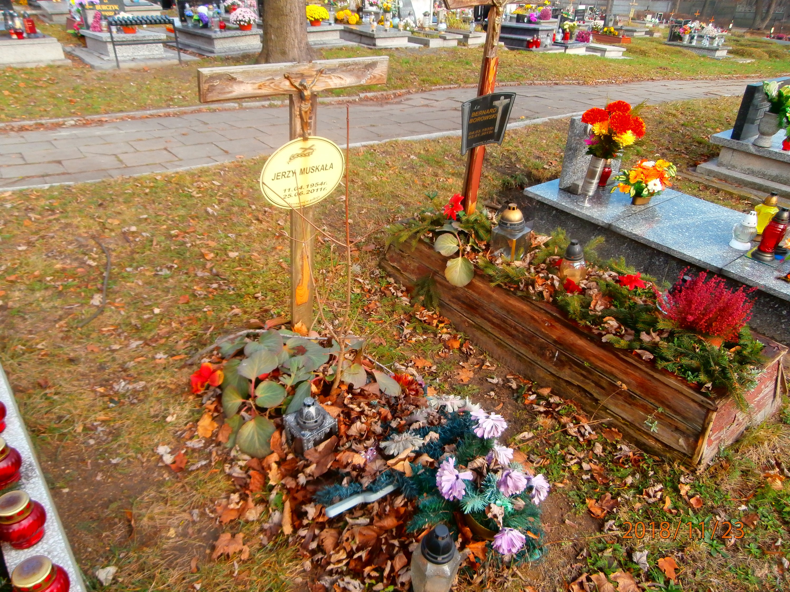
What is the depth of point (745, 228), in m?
2.81
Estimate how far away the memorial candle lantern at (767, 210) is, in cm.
295.6
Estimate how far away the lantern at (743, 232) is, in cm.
287.1
